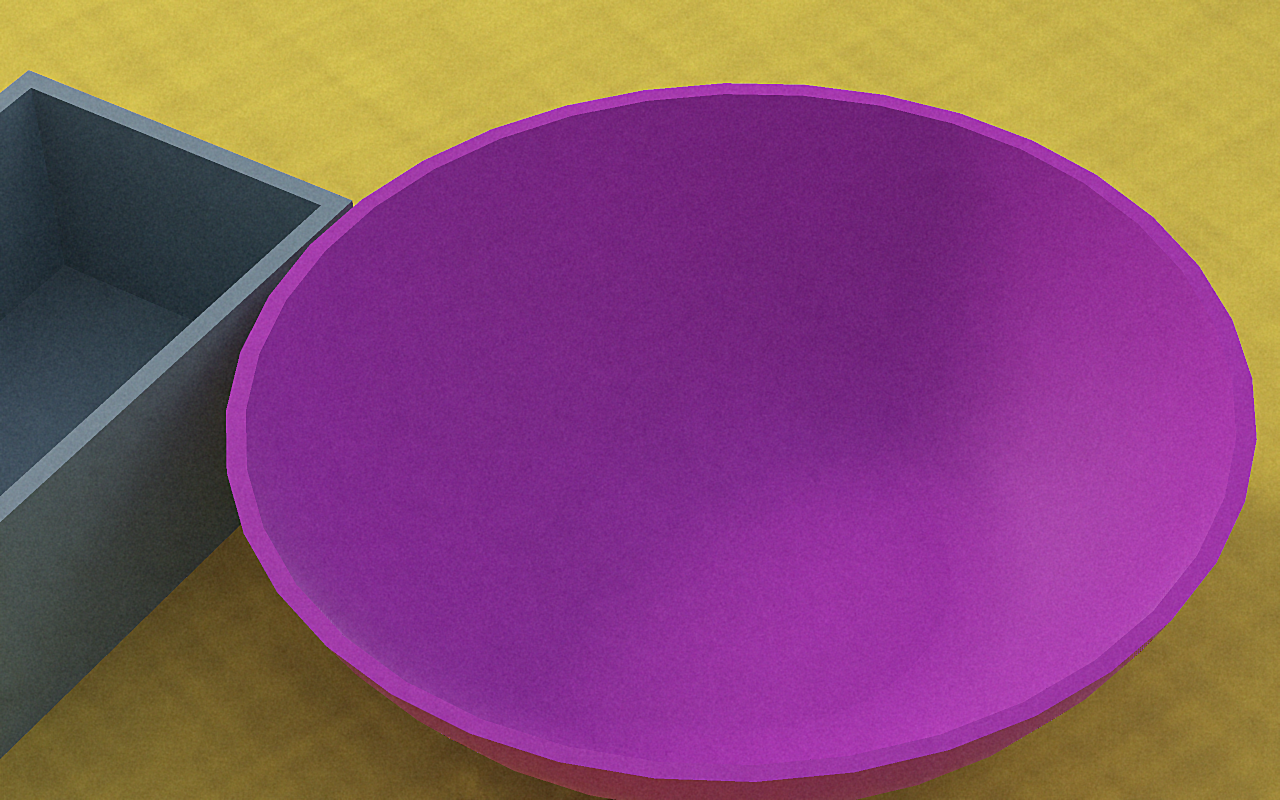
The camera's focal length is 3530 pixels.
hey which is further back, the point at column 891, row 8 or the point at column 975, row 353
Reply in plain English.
Of the pair the point at column 891, row 8 and the point at column 975, row 353, the one farther out is the point at column 891, row 8.

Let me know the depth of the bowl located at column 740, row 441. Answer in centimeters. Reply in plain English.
The depth of the bowl located at column 740, row 441 is 57.9 centimetres.

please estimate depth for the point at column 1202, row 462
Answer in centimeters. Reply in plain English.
The depth at the point at column 1202, row 462 is 52.9 centimetres.

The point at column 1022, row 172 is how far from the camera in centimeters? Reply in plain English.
In camera coordinates, the point at column 1022, row 172 has a depth of 57.2 centimetres.

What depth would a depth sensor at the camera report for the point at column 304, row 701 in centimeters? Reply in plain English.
From where the picture was taken, the point at column 304, row 701 is about 54.5 centimetres away.

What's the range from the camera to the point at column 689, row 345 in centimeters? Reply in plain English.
From the lens, the point at column 689, row 345 is about 58.8 centimetres away.

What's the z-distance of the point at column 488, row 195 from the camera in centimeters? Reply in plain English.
The point at column 488, row 195 sits 57.9 centimetres from the camera.

